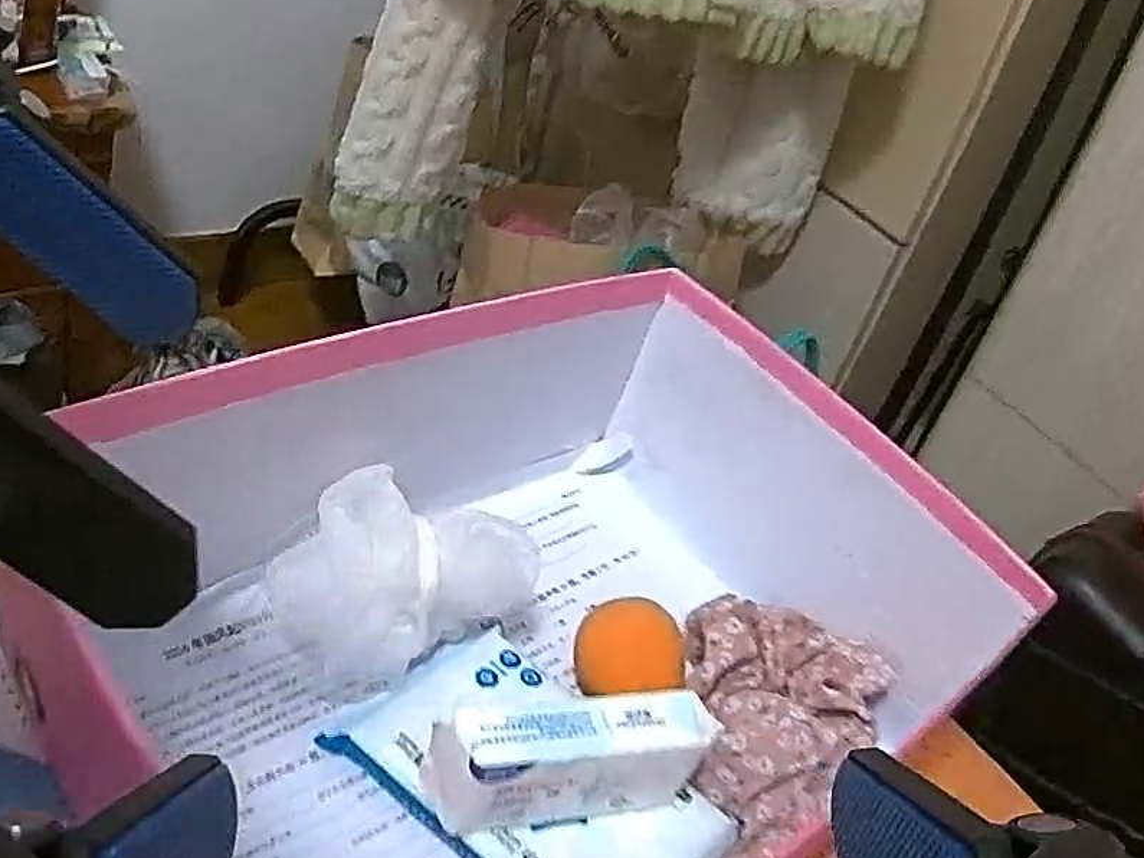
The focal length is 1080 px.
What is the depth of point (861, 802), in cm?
12.3
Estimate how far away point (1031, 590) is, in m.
0.35
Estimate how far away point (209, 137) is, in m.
1.50
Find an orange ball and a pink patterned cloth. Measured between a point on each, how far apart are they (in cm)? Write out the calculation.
Orange ball: pixel (625, 644), depth ≈ 38.5 cm
Pink patterned cloth: pixel (793, 688), depth ≈ 39.3 cm
Difference in the image plane ≈ 6.7 cm
Depth difference = 39.3 - 38.5 = 0.8 cm
Distance = √(difference in the image plane² + depth difference²) = √(6.7² + 0.8²) = 6.7 cm
